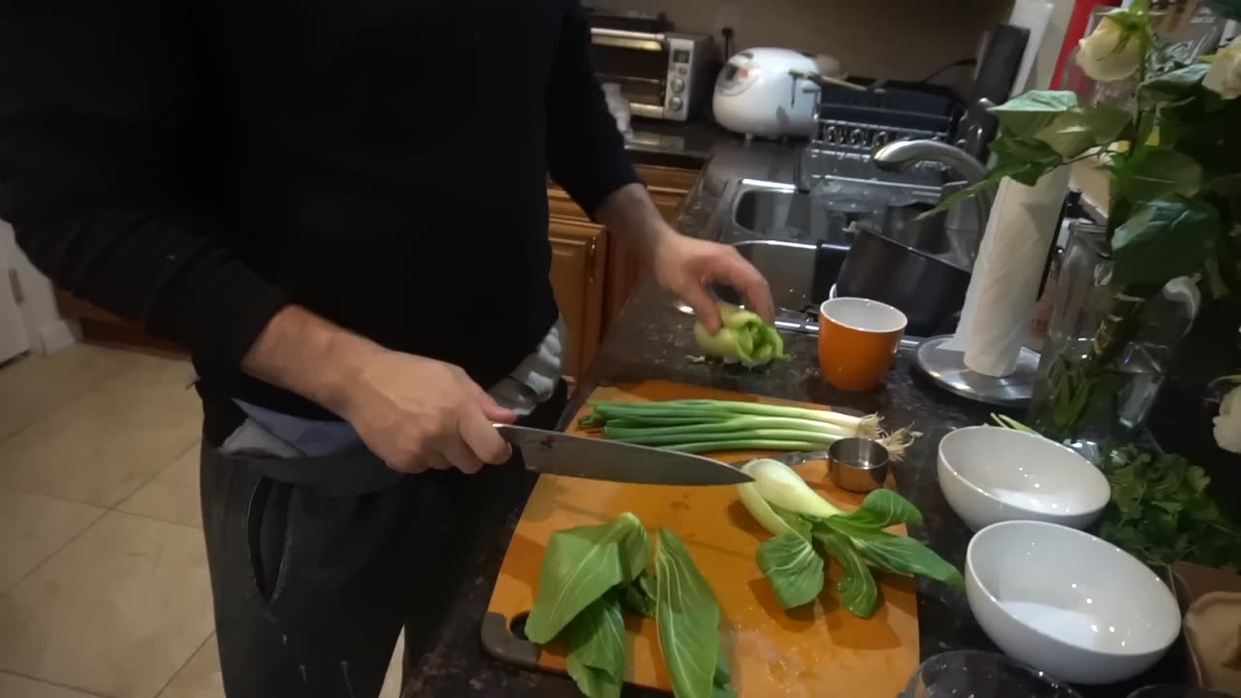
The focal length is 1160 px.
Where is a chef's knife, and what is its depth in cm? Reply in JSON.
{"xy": [615, 460], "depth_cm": 93.1}
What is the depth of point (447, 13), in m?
1.022
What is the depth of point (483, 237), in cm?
111.2
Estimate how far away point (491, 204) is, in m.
1.105
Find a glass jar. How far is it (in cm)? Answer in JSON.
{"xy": [1103, 347], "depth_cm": 106.3}
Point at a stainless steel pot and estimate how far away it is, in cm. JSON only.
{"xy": [904, 281], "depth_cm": 143.4}
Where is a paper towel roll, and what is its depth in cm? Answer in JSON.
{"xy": [1009, 273], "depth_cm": 121.7}
